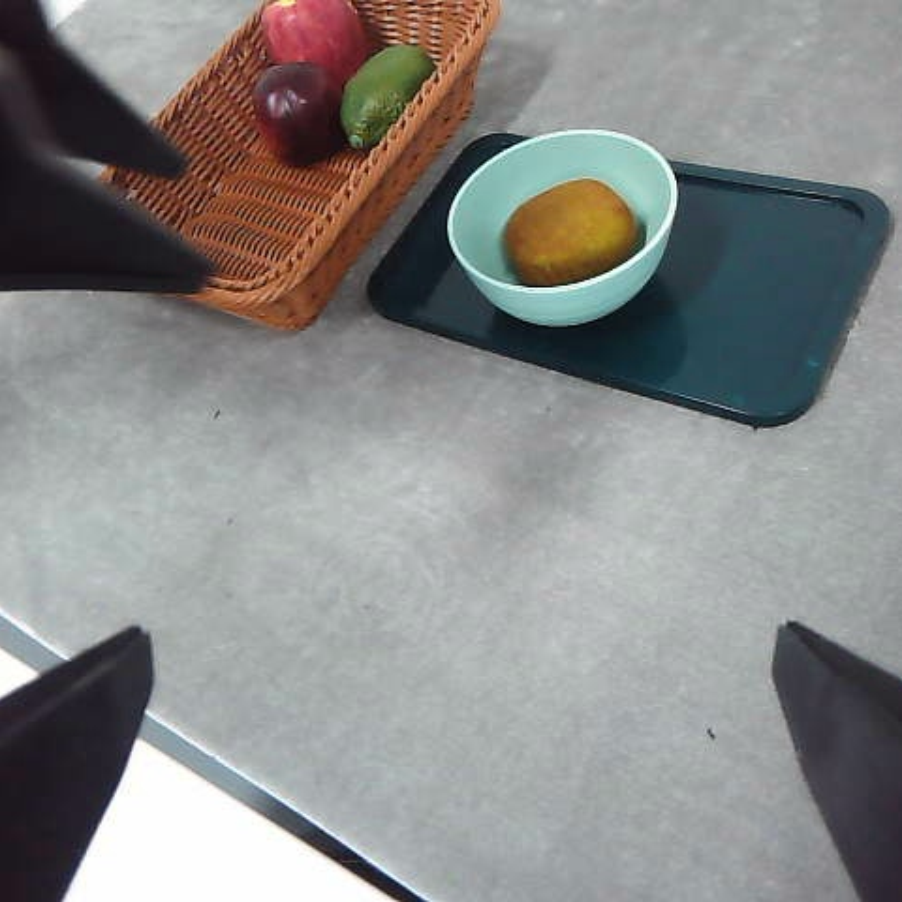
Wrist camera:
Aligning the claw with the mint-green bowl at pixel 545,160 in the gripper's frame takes 5 cm right and 5 cm up.
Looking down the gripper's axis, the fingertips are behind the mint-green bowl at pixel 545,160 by 40 cm.
